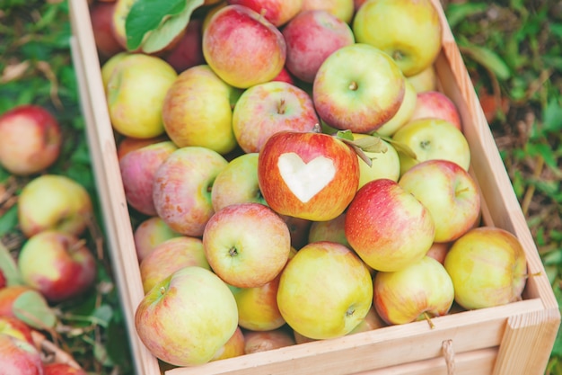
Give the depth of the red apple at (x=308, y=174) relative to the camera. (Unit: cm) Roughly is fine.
69 cm
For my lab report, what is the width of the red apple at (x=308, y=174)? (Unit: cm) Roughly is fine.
7 cm
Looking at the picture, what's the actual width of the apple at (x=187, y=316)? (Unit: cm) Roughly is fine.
7 cm
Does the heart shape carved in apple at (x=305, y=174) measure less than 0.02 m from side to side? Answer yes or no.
no
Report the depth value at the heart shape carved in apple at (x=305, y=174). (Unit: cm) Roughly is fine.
69 cm
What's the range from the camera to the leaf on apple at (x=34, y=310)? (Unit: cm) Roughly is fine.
92 cm
